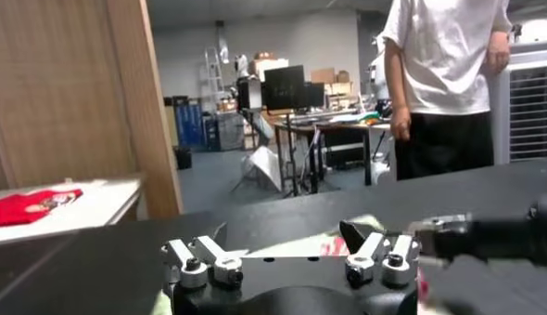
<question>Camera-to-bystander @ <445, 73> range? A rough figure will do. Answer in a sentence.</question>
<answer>It's roughly 107 centimeters from the lens.</answer>
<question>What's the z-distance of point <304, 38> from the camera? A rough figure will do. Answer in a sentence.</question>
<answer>The depth is 746 centimeters.</answer>
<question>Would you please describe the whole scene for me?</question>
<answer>A gripper is seen up close above a dark tabletop, with a red item resting on a white surface to the left. A person in a white top and black bottoms stands on the right. Behind them is a cluttered room with a desk, monitors, boxes and a ladder.</answer>
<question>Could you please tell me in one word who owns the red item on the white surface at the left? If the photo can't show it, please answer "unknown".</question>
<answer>Unknown</answer>
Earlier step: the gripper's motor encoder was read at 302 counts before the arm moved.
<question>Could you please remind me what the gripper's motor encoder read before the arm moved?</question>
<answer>The encoder read 302 counts.</answer>
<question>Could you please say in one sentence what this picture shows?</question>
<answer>The picture shows a gripper over a dark table in a cluttered workspace, with a person standing nearby.</answer>
